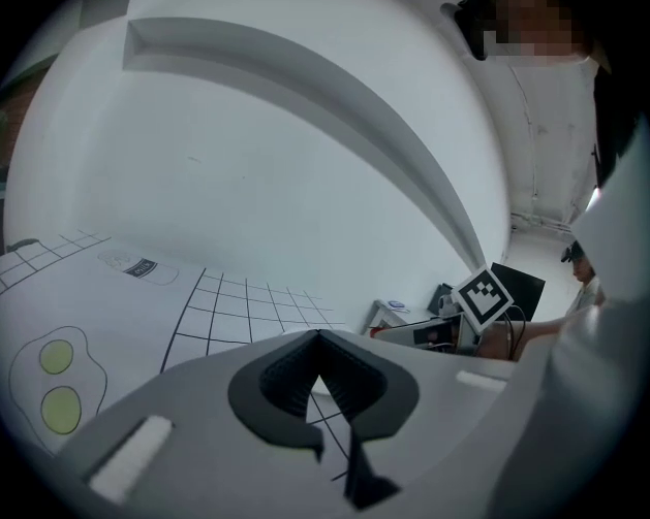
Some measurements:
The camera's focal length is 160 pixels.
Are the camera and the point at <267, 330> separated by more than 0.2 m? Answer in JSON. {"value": true}
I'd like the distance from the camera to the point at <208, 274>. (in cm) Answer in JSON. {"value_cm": 34.4}
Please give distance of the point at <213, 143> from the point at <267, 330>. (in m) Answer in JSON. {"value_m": 0.538}
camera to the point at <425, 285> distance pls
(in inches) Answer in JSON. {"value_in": 41.0}
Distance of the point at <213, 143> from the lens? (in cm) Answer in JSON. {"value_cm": 33.9}
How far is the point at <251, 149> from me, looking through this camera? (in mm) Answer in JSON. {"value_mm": 393}
